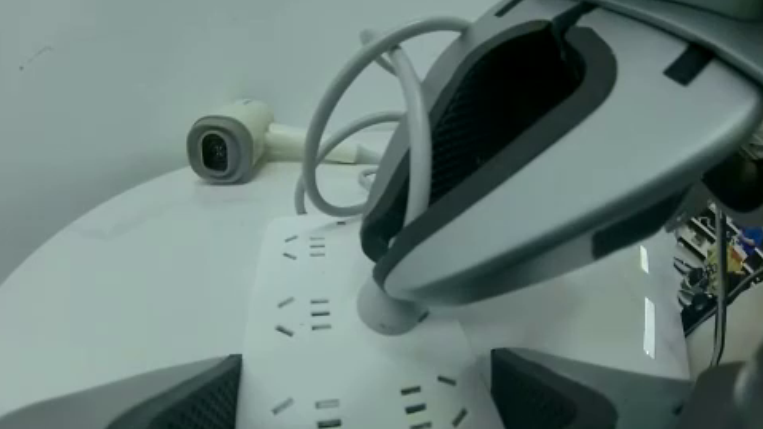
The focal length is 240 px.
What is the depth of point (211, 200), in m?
0.20
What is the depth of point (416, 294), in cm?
7.9
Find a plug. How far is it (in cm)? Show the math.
Location: (384, 311)
Opposite edges: (359, 295), (410, 328)
Size in pixels = √((410 - 359)² + (328 - 295)²) = 61 px
Real size ≈ 2.4 cm
Depth = focal length × real size / size in pixels = 240 × 2.4 / 61 = 9.4 cm
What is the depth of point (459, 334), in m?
0.10
